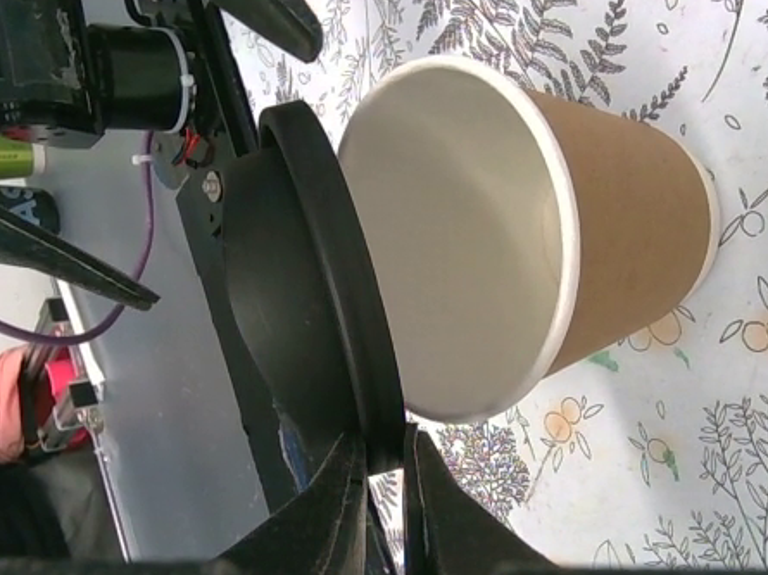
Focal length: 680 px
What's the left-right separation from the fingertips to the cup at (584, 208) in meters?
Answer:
My estimate is 0.040 m to the right.
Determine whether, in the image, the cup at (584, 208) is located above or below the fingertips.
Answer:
The cup at (584, 208) appears above the fingertips in the image.
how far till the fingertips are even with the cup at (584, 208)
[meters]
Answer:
0.030 m.
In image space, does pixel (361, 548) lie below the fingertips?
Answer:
Yes.
